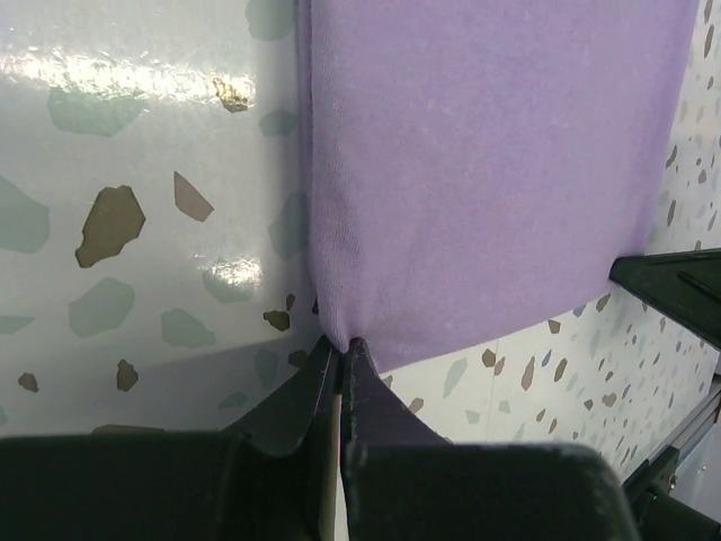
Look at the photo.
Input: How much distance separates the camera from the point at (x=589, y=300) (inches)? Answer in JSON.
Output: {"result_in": 10.3}
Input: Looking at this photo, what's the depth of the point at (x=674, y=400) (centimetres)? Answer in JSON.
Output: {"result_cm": 47.9}
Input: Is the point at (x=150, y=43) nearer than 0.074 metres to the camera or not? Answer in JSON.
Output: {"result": false}
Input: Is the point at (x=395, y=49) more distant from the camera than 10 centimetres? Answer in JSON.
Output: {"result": true}
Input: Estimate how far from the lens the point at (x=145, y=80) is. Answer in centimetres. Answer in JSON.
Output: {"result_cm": 10.0}
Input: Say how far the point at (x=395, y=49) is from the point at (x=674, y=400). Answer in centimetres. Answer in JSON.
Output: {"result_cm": 52.3}
